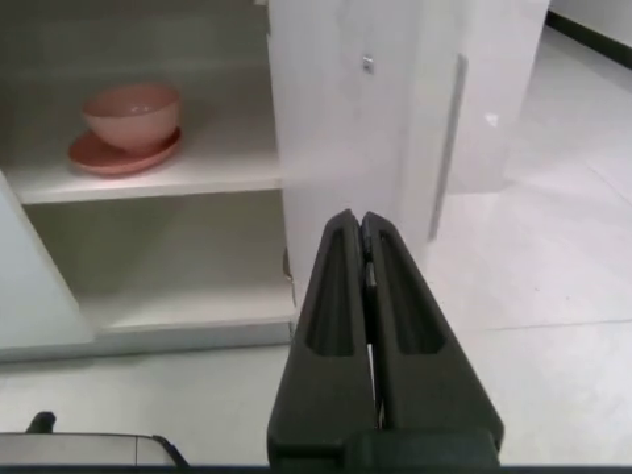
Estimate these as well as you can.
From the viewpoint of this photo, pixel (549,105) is 154.2 cm away.
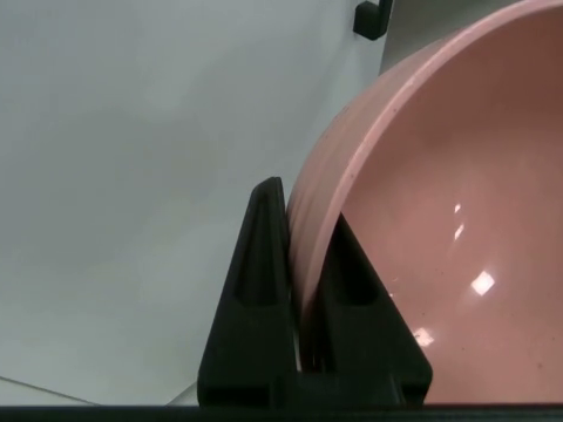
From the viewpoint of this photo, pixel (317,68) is 28.1 cm away.
